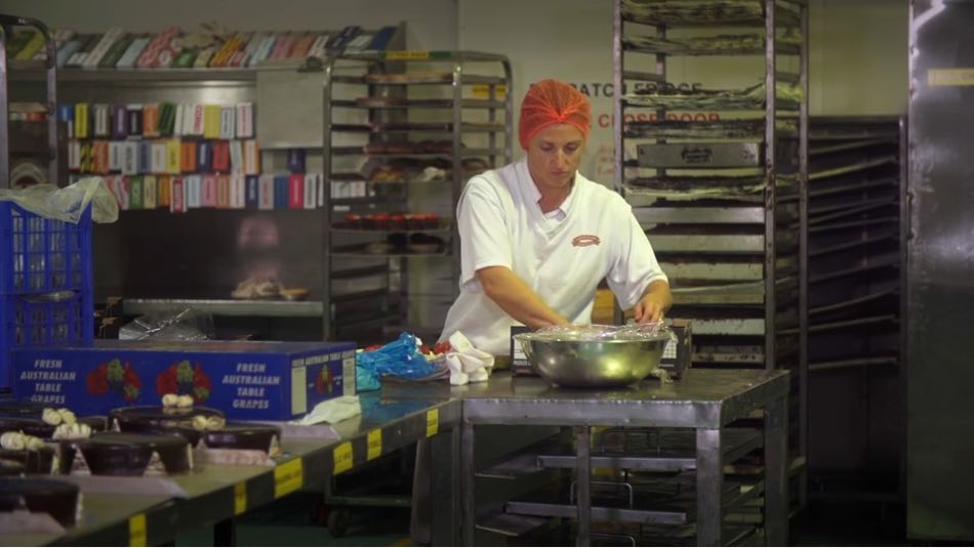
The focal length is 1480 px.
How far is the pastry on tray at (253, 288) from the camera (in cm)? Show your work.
Endpoints: (231, 291), (282, 289)
Physical size ≈ 26.2 cm
Size in the image = √((282 - 231)² + (291 - 289)²) = 51 px
Depth = focal length × physical size / size in the image = 1480 × 26.2 / 51 = 760.3 cm
